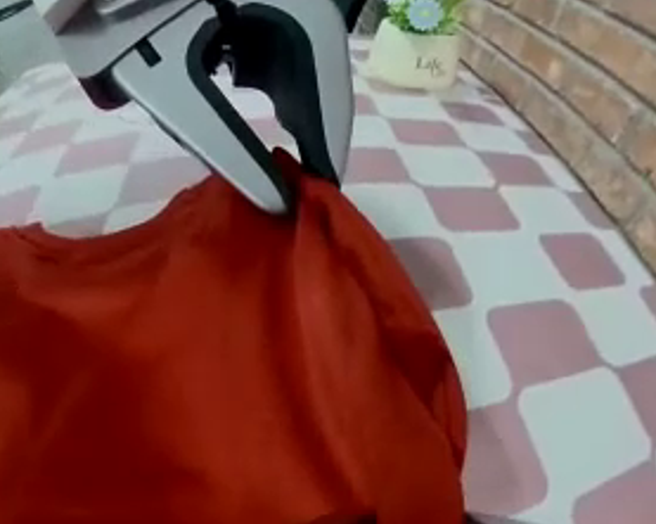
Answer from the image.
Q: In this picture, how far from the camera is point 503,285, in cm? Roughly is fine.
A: 25 centimeters
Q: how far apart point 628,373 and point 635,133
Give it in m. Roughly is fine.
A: 0.25 meters
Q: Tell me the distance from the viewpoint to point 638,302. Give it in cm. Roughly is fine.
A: 24 centimeters
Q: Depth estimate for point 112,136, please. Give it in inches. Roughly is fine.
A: 15 inches
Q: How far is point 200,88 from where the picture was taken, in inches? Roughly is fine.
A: 6 inches
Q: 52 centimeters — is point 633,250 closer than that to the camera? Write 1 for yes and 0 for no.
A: 1
